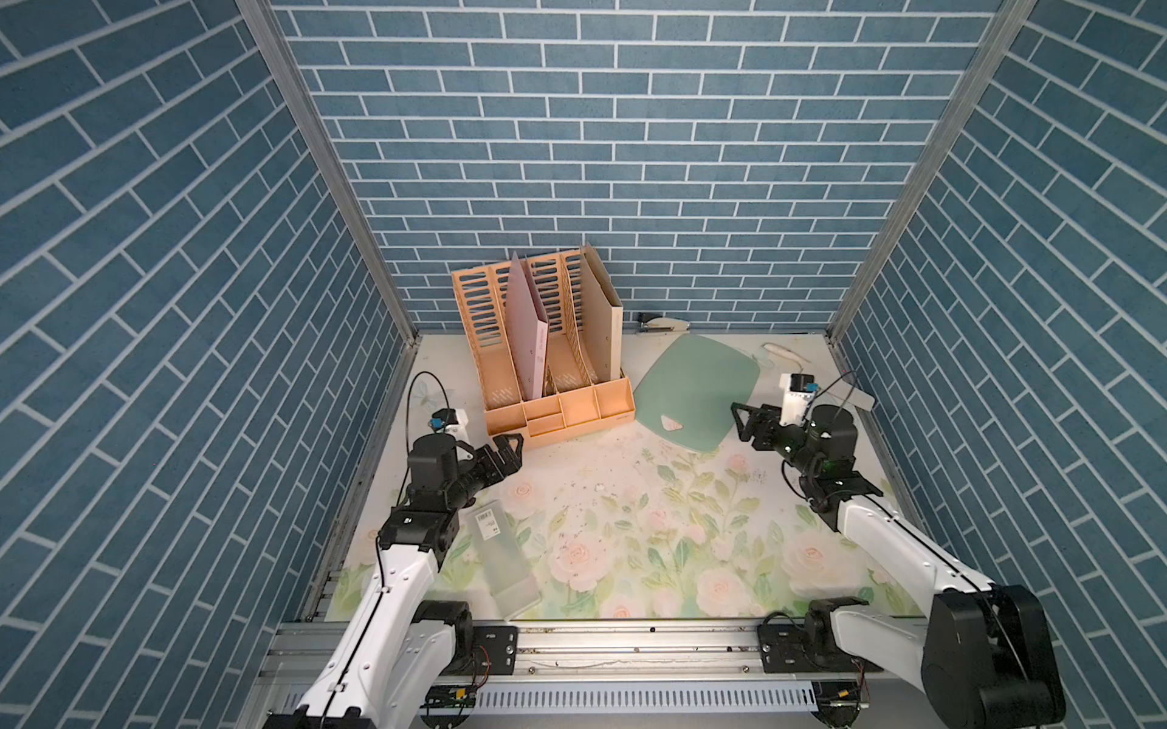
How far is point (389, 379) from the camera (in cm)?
118.1
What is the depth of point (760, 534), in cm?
88.5
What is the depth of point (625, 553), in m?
0.86
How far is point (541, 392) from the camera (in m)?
0.97
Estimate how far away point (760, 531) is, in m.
0.90
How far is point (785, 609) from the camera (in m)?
0.80
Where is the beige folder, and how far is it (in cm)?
(602, 333), 97.4 cm
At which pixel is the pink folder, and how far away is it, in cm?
(529, 352), 92.2 cm
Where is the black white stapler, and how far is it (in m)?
(668, 325), 1.237 m
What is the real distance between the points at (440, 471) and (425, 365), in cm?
63.4
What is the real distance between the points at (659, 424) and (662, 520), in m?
0.23
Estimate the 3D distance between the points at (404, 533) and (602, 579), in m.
0.40
